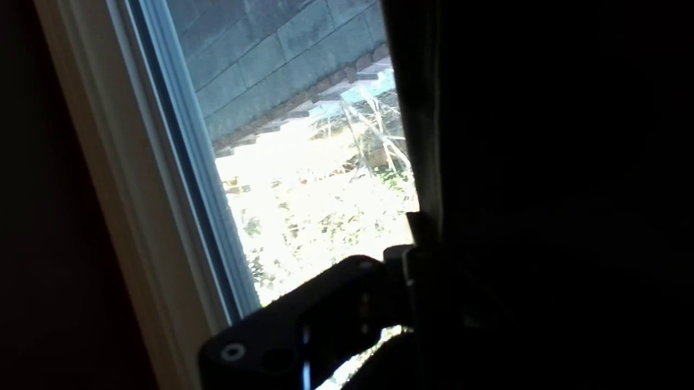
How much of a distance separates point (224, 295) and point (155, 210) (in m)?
0.145

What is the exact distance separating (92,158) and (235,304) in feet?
0.910

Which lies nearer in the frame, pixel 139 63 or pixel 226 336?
pixel 226 336

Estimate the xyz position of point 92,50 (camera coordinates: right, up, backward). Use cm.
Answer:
(-34.1, 19.5, -52.9)

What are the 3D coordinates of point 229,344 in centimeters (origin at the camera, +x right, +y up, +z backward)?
(-2.6, -3.3, -8.8)

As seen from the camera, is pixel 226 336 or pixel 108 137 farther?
pixel 108 137

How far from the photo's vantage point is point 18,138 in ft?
1.721

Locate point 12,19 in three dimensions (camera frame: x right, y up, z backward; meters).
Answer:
(-0.471, 0.249, -0.557)

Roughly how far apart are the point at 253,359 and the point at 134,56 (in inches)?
22.60

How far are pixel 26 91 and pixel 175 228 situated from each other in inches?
11.19

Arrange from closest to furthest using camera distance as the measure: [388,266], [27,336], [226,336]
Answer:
[226,336]
[388,266]
[27,336]

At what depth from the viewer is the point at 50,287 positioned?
1.655 ft

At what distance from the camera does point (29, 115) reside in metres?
0.539

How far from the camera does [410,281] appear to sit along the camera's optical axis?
0.106 metres

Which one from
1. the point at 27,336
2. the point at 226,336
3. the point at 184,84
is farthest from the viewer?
the point at 184,84

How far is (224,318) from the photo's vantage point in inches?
20.62

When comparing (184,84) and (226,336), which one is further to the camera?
(184,84)

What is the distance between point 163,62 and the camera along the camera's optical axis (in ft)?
1.816

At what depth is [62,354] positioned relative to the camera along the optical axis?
1.630 feet

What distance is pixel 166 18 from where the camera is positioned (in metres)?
0.573

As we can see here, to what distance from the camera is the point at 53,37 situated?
544 millimetres

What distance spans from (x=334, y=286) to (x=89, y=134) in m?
0.564

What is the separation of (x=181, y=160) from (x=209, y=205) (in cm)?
7.0
